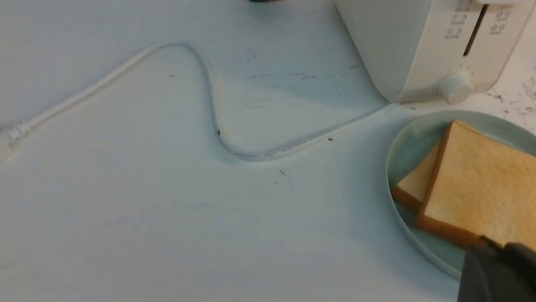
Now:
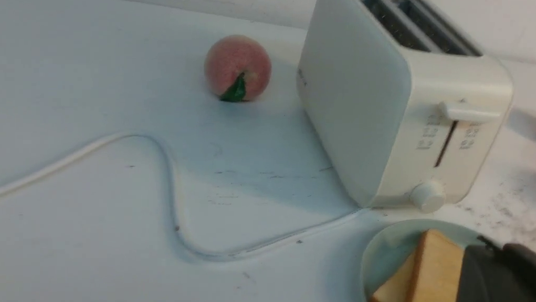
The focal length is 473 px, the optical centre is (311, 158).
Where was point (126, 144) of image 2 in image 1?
[165, 55]
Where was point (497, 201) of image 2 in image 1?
[528, 87]
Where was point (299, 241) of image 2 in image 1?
[330, 138]
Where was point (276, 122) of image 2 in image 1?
[305, 20]
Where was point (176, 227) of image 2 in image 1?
[217, 131]
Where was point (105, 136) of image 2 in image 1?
[145, 48]
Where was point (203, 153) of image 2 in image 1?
[237, 59]
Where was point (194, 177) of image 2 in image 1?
[230, 82]
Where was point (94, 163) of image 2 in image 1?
[139, 76]
